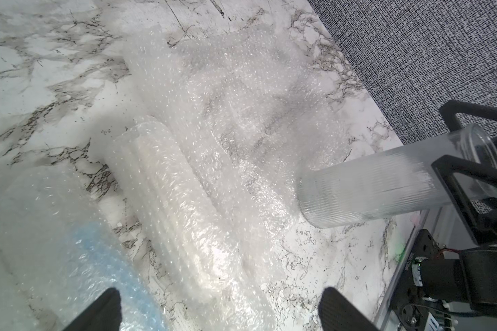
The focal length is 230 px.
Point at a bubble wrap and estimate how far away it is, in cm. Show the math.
Pixel: (187, 230)
Opposite edges: (165, 266), (230, 229)
Size in the image = sqrt((230 - 165)^2 + (266 - 229)^2) = 75 px
Real size ≈ 6.9 cm
Depth = focal length * real size / size in the image = 230 * 6.9 / 75 = 21.2 cm
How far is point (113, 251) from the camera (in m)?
0.20
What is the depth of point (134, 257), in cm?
24.3
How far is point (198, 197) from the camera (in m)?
0.22
